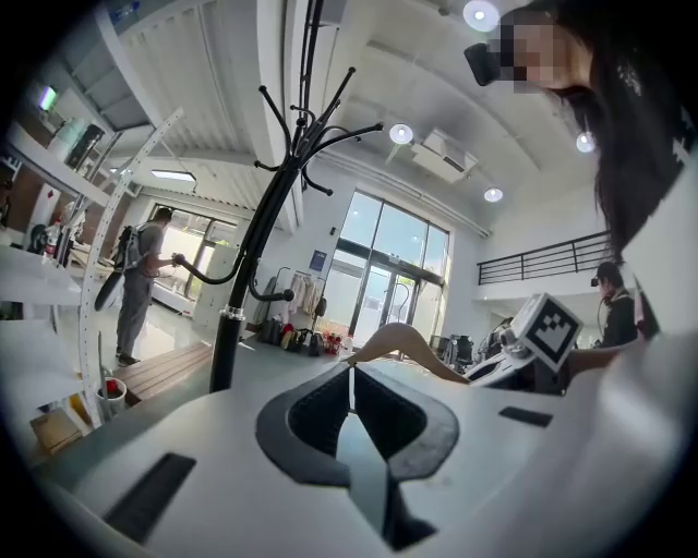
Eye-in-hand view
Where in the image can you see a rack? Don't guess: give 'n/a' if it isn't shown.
230,326
